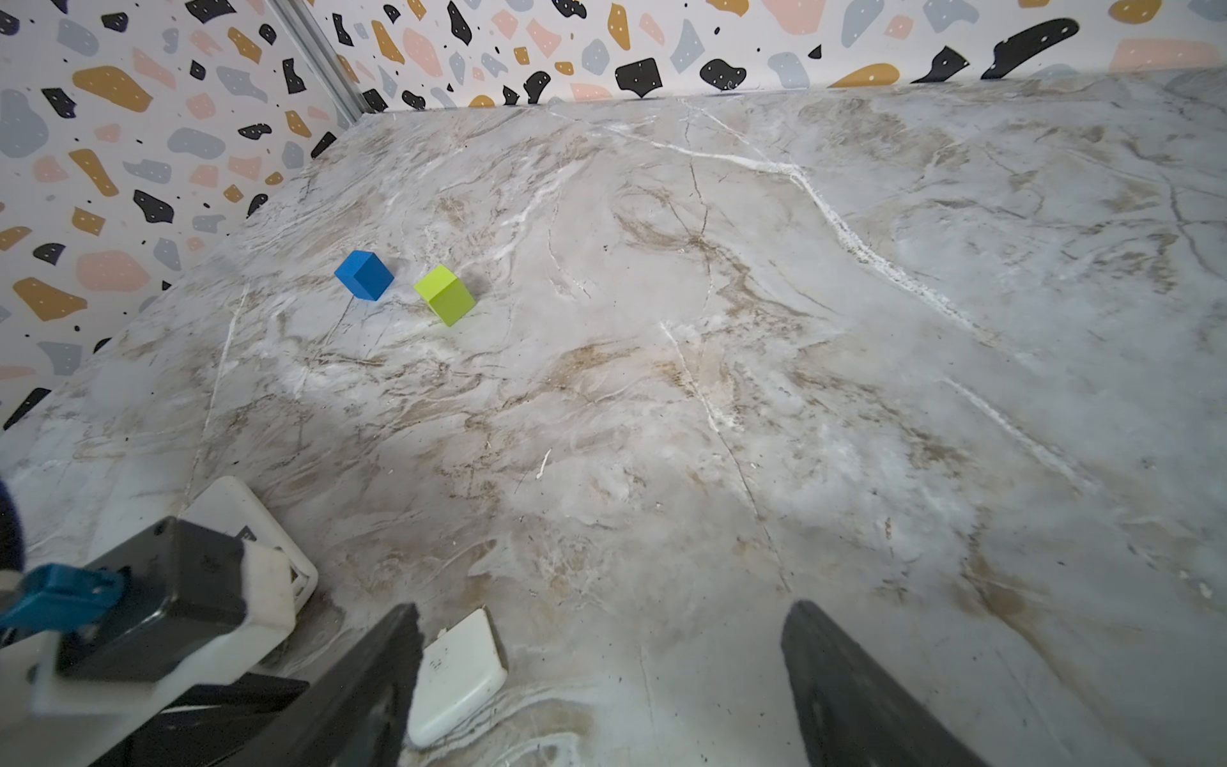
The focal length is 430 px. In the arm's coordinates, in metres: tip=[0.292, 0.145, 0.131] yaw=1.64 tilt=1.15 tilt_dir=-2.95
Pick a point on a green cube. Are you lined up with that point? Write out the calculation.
Green cube: at (441, 286)
Where the gripper would land if it went straight down: (672, 681)
Gap right in the picture ~ -0.148 m
Gap up in the picture ~ 0.245 m
Picture right, in the arm's axes = (cos(yaw), sin(yaw)) = (cos(1.64), sin(1.64)) = (-0.069, 0.998)
Picture up, in the arm's axes = (-sin(yaw), cos(yaw)) = (-0.998, -0.069)
Move = gap right * picture right + gap up * picture up = -0.148 * (-0.069, 0.998) + 0.245 * (-0.998, -0.069) = (-0.234, -0.165) m
Target = tip + move = (0.292, 0.145) + (-0.234, -0.165) = (0.058, -0.020) m
Distance to move = sqrt((-0.234)**2 + (-0.165)**2) = 0.286 m
Lined up (within 0.02 m)? 0.286 >= 0.02, so no
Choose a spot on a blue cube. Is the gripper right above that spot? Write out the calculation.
Blue cube: at (364, 275)
Where the gripper would land if it went straight down: (672, 681)
Gap right in the picture ~ -0.242 m
Gap up in the picture ~ 0.294 m
Picture right, in the arm's axes = (cos(yaw), sin(yaw)) = (cos(1.64), sin(1.64)) = (-0.069, 0.998)
Picture up, in the arm's axes = (-sin(yaw), cos(yaw)) = (-0.998, -0.069)
Move = gap right * picture right + gap up * picture up = -0.242 * (-0.069, 0.998) + 0.294 * (-0.998, -0.069) = (-0.277, -0.262) m
Target = tip + move = (0.292, 0.145) + (-0.277, -0.262) = (0.015, -0.117) m
Distance to move = sqrt((-0.277)**2 + (-0.262)**2) = 0.381 m
Lined up (within 0.02 m)? 0.381 >= 0.02, so no
